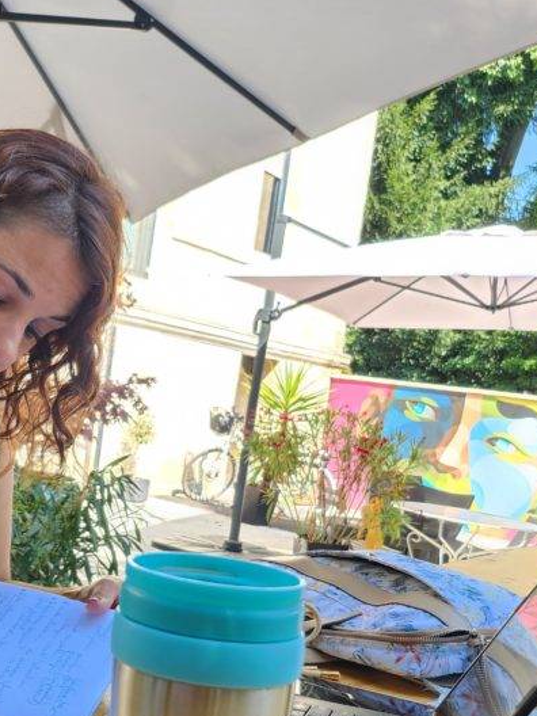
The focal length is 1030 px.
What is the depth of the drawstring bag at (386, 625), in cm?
160.4
